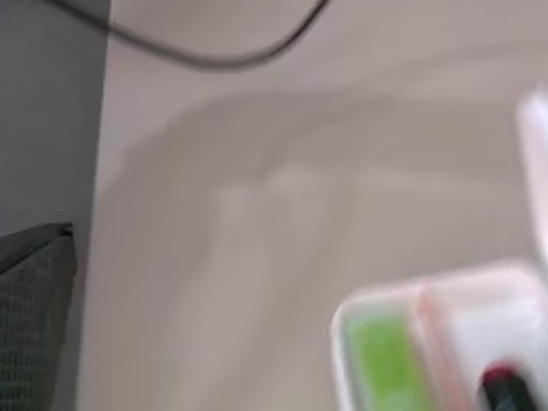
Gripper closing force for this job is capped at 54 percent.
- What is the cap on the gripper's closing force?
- 54 percent
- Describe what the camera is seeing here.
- The view is a blurry look at a pale, beige-looking surface with soft shadows across it. A pinkish-white container with separate sections sits in the lower right, holding something green and something dark with a red part. A thin cord curves across the top, and a dark woven-looking object is at the lower left.
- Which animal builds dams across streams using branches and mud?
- A beaver
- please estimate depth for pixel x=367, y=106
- 442 millimeters from the camera.
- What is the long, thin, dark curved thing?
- A cord or cable
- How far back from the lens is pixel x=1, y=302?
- Roughly 79 millimeters.
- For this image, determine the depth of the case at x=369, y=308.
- 336 millimeters or so.
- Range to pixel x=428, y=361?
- Approximately 313 millimeters.
